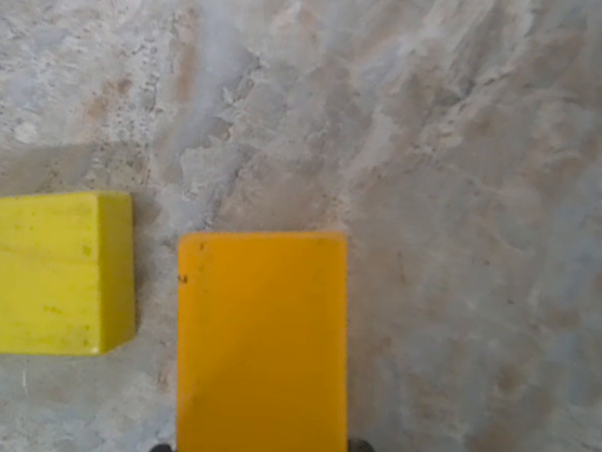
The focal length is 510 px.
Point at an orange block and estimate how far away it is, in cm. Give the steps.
Pixel: (261, 346)
Opposite edges: (177, 417), (346, 417)
Size in pixels = 346 − 177 = 169 px
Physical size ≈ 2.7 cm
Depth = focal length × physical size / size in pixels = 510 × 2.7 / 169 = 8.1 cm
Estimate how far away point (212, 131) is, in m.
0.110
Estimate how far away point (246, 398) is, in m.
0.083
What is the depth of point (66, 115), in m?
0.120
